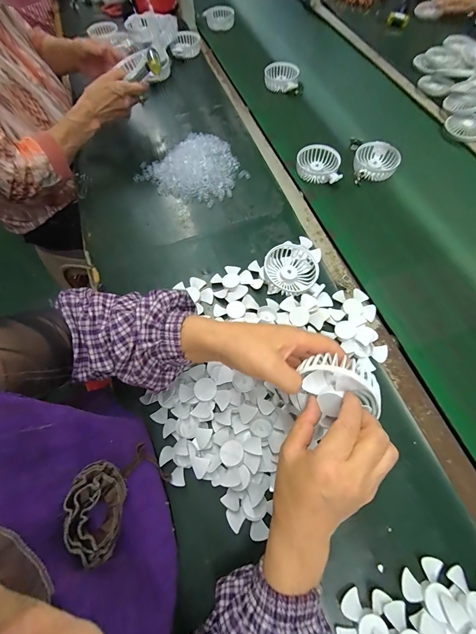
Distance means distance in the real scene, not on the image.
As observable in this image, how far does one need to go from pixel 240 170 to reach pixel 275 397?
505 millimetres

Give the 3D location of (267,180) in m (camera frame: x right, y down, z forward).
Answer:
(0.063, -0.295, 0.617)

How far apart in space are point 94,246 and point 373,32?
4.325ft

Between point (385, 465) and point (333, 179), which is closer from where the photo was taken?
point (385, 465)

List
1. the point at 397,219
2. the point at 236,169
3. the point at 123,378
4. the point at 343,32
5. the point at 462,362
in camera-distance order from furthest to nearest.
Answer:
1. the point at 343,32
2. the point at 236,169
3. the point at 397,219
4. the point at 462,362
5. the point at 123,378

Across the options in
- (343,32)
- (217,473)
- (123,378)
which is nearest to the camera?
(123,378)

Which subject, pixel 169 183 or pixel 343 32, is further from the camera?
pixel 343 32

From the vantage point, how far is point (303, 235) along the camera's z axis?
21.34 inches

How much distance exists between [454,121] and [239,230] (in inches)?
24.19

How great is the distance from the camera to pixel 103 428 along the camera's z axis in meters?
0.294

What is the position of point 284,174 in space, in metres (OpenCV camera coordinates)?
(0.104, -0.316, 0.630)

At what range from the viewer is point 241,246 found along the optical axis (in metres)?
0.550

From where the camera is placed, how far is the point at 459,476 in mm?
378

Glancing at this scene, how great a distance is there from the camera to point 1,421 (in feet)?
0.647

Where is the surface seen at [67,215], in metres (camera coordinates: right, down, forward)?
(-0.431, -0.256, 0.717)

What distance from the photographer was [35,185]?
0.578 m

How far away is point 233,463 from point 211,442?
4.1cm

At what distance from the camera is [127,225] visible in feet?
1.931

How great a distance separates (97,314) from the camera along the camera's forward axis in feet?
1.082

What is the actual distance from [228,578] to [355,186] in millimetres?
698

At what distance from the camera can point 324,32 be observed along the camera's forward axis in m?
1.090

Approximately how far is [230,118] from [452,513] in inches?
35.63

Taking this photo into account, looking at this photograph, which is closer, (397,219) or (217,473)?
(217,473)
